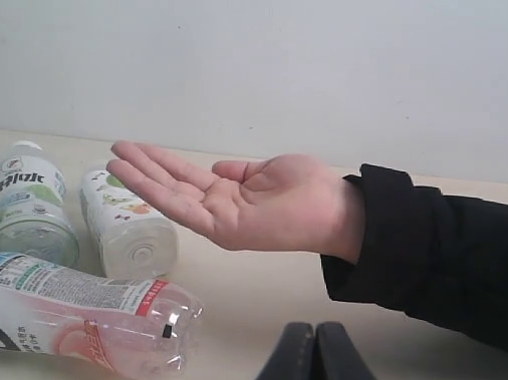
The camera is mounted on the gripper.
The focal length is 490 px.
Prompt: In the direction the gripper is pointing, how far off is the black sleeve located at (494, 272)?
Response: 15.4 cm.

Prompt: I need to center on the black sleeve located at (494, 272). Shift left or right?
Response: Right.

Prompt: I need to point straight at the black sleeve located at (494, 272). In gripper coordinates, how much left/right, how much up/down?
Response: Right: 10.7 cm, down: 5.5 cm.

